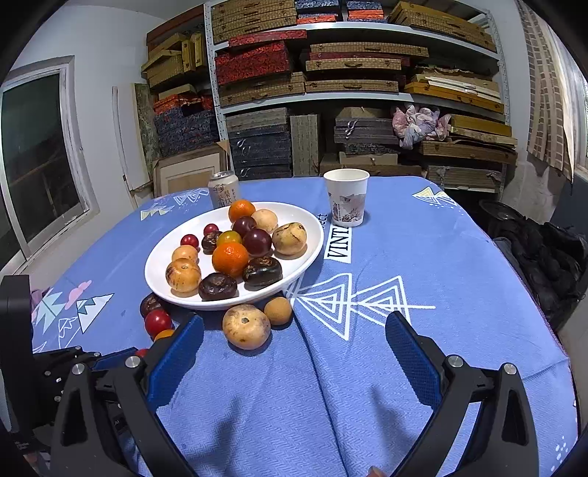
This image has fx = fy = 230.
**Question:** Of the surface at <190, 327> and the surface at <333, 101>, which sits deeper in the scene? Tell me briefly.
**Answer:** The surface at <333, 101> is further.

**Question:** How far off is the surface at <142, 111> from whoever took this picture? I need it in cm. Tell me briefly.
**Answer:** Estimated at 115.3 cm.

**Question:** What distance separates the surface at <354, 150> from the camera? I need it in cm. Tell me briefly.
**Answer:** Depth: 118.6 cm.

